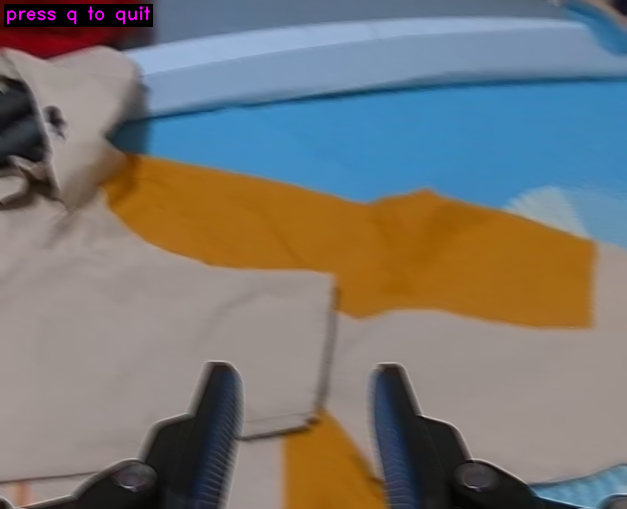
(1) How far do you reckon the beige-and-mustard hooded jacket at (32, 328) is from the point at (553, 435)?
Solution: 366 millimetres
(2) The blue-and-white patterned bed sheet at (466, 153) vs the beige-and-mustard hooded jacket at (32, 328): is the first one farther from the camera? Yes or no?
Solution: Yes
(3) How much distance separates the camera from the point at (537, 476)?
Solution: 275 millimetres
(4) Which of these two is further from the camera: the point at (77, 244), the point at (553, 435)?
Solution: The point at (77, 244)
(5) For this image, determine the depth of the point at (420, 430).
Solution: 96 millimetres
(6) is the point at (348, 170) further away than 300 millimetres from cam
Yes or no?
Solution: Yes
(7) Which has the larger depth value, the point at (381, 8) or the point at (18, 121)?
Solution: The point at (381, 8)
